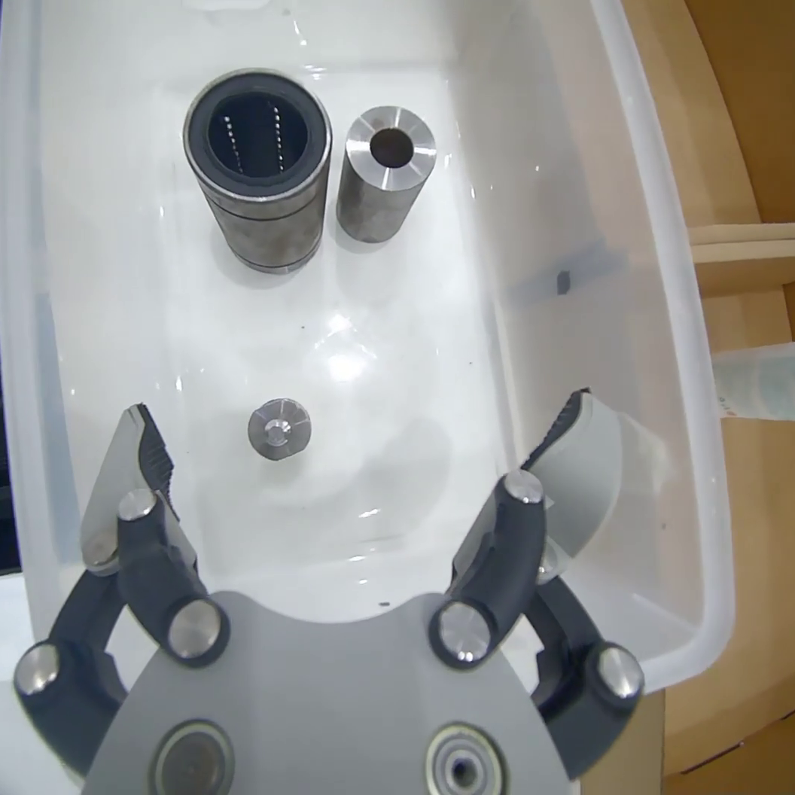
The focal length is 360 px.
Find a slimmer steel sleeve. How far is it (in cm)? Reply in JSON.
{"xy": [383, 176], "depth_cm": 14.5}
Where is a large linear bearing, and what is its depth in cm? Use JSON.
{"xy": [260, 196], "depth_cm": 12.3}
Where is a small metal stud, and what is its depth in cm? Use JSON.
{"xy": [281, 427], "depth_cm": 14.1}
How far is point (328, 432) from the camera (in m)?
0.191
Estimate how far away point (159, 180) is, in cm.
18.8
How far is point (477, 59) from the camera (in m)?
0.177
